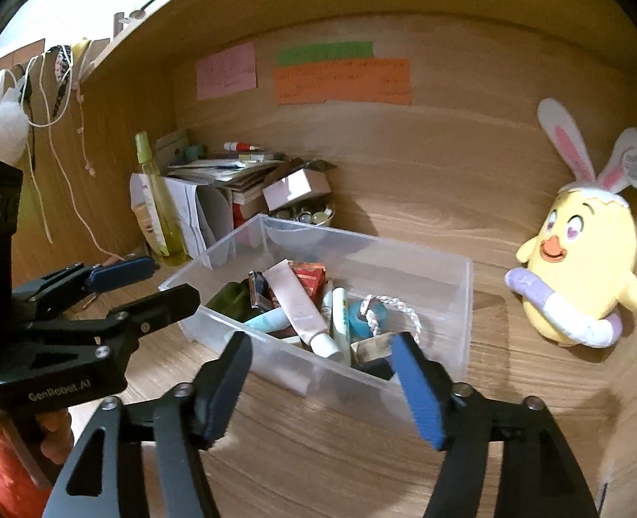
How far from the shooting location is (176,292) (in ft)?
0.405

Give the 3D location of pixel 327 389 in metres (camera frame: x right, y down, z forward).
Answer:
(0.006, 0.093, 0.173)

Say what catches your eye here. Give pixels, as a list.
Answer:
- clear bin (463, 295)

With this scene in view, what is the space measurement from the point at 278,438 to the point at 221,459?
5.1 centimetres

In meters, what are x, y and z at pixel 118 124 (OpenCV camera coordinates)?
(-0.370, -0.255, 0.340)

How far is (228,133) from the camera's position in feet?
1.403

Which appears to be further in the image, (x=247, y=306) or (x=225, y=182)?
(x=225, y=182)

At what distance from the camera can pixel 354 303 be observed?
10.70 inches

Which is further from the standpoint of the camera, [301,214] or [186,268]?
[301,214]

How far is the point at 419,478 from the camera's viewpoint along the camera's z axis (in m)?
0.134

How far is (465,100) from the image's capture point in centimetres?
24.8

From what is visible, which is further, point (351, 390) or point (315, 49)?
point (315, 49)

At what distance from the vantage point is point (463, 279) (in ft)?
0.734

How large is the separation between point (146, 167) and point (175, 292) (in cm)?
29.2

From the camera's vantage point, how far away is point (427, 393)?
0.224ft

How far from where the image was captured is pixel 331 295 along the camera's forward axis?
29.1 cm

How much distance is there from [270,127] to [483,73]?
32.7 centimetres

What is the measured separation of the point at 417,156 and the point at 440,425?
0.336m
